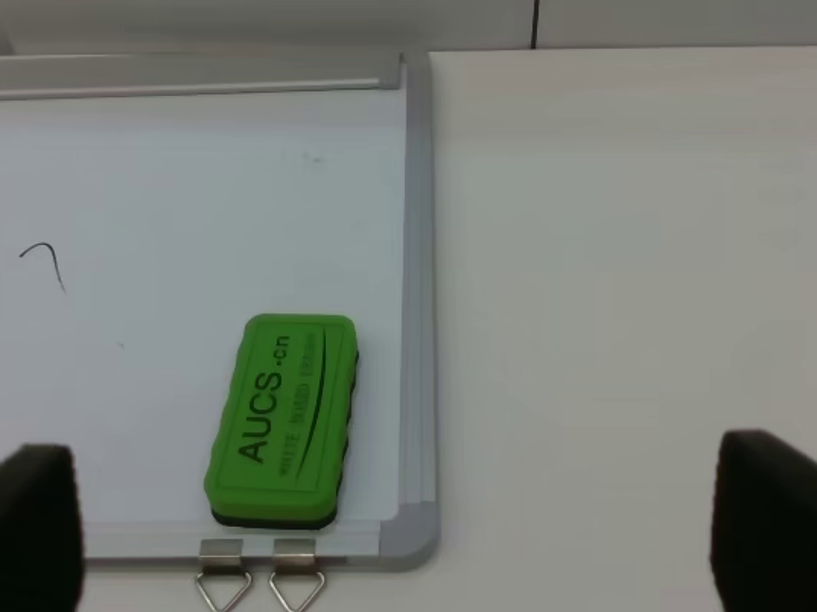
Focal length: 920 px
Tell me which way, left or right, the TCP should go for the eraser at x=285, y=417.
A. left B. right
A
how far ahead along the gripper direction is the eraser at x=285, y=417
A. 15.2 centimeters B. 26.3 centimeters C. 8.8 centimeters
B
